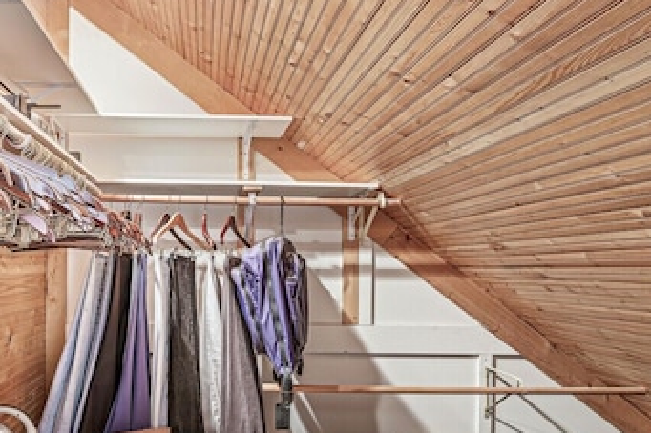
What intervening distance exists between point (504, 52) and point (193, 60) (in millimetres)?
1569

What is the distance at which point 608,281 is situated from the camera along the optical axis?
1841 mm

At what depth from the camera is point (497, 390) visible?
226 centimetres

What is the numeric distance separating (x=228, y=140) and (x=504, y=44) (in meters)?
1.49

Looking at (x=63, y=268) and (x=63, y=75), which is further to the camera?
(x=63, y=268)

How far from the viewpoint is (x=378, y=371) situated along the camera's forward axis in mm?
2516

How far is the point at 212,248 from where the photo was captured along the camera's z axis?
6.75 ft

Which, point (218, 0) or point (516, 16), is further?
point (218, 0)

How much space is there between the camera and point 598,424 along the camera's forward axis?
8.97ft

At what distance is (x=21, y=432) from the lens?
151cm

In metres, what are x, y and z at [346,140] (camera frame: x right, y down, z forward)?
(0.06, -0.28, 2.12)

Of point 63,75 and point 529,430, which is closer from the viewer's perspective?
point 63,75

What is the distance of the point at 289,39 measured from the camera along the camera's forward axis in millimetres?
1692

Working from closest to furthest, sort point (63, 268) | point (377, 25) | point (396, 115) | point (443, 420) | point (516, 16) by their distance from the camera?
1. point (516, 16)
2. point (377, 25)
3. point (396, 115)
4. point (63, 268)
5. point (443, 420)

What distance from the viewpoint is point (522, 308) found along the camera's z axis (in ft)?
8.27

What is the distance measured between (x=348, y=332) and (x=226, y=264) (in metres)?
0.90

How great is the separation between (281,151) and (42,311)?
1282 millimetres

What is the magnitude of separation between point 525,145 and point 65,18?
2.02 metres

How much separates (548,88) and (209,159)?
60.6 inches

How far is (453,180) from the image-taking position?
189 centimetres

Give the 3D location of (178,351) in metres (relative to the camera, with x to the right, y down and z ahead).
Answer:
(-0.50, 0.46, 1.72)

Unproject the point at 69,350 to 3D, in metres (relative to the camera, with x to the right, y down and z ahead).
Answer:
(-0.81, 0.42, 1.54)

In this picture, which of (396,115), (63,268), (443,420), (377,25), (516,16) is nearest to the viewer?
(516,16)
